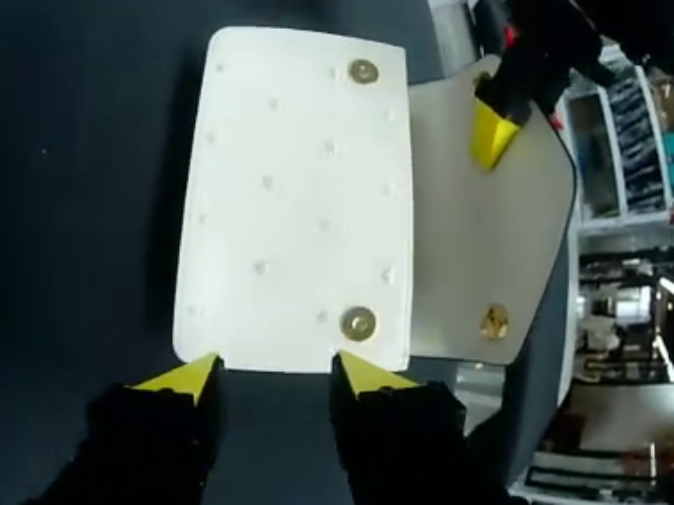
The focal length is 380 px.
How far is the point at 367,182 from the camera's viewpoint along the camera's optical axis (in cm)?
20.0

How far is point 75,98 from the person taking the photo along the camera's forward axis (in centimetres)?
17.1

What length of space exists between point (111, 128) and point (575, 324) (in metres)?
2.052

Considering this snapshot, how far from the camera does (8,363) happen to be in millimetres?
141

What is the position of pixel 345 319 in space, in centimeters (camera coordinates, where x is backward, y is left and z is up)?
(-19.0, -0.5, -3.4)

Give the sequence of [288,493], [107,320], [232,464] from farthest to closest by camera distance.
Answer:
[288,493], [232,464], [107,320]

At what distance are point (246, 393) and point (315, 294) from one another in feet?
0.401

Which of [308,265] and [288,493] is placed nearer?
[308,265]

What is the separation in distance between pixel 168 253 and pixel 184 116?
9.4 centimetres

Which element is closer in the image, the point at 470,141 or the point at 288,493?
the point at 470,141

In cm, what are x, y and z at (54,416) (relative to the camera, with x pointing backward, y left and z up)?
(-15.9, 15.8, -10.3)

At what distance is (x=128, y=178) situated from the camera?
199 mm

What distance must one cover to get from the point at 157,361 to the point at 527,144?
0.841ft

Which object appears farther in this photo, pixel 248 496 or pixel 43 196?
pixel 248 496

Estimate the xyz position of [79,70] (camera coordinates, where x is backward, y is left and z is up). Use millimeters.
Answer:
(-170, 155, 111)

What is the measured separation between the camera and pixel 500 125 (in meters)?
0.188

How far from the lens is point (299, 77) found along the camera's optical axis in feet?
0.654

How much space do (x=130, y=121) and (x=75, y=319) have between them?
127 millimetres

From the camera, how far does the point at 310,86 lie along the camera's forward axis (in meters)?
0.200

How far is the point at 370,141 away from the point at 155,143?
0.135m

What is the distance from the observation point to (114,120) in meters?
0.191

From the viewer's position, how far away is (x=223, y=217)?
18.5cm

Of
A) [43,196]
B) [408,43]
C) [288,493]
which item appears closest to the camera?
[43,196]
